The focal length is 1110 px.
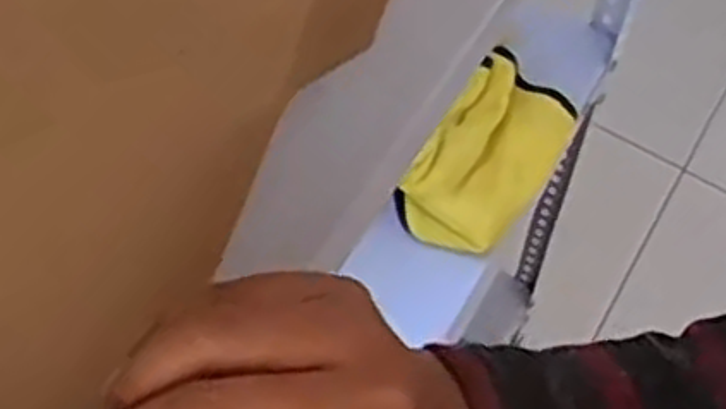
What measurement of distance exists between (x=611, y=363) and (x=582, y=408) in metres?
0.022

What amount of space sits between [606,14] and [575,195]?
75.8 centimetres

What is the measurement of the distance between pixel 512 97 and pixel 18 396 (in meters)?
0.520

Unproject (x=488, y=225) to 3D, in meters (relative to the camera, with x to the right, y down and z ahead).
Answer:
(0.090, 0.015, 0.801)

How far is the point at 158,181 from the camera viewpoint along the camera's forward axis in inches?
16.45

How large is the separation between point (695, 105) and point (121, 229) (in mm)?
1827

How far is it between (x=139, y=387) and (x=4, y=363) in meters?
0.171

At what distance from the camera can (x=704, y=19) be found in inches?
75.84

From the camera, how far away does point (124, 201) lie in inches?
16.56

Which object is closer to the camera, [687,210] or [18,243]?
[18,243]

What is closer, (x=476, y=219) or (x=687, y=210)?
(x=476, y=219)

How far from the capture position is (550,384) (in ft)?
1.118

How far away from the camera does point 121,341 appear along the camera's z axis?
424 mm

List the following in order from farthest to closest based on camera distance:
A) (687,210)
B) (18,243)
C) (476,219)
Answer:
(687,210), (476,219), (18,243)

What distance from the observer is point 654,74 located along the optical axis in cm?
204.7

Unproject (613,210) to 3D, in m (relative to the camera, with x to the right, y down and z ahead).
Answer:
(0.372, 0.009, 1.648)

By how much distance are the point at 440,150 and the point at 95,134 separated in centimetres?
42.5

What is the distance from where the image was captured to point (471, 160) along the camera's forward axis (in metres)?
0.820

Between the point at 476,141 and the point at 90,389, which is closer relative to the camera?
the point at 90,389

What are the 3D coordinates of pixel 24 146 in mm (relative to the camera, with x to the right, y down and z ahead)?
(-124, -21, 412)

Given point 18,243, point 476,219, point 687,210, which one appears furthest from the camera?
point 687,210

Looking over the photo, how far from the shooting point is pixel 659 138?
2188mm

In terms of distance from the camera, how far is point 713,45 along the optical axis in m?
1.961
